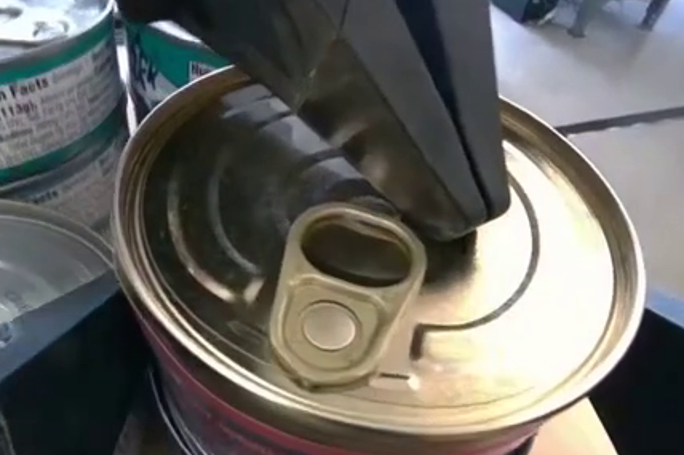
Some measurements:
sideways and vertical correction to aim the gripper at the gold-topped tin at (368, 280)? 0.3 centimetres left, 1.5 centimetres up
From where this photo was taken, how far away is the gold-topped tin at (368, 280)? 8.2 centimetres
